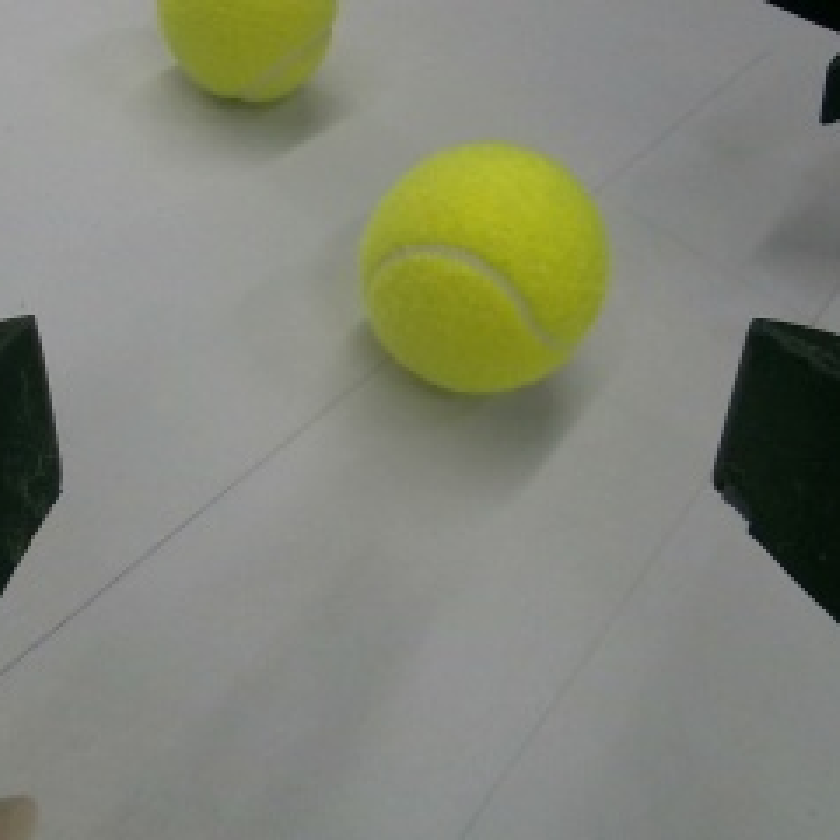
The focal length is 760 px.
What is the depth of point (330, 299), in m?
0.235
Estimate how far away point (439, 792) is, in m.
0.154
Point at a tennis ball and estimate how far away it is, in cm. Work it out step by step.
Location: (484, 236)
Edges: (362, 269), (607, 269)
Size in pixels = 607 - 362 = 245 px
True size ~ 6.1 cm
Depth = focal length * true size / size in pixels = 760 * 6.1 / 245 = 18.9 cm
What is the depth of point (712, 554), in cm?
20.1
